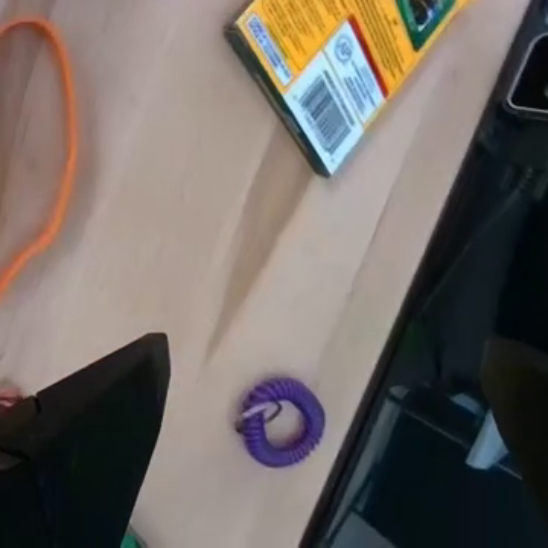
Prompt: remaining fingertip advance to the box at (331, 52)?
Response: 10.3 centimetres

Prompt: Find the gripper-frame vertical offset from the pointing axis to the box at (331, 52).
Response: up: 7.2 centimetres

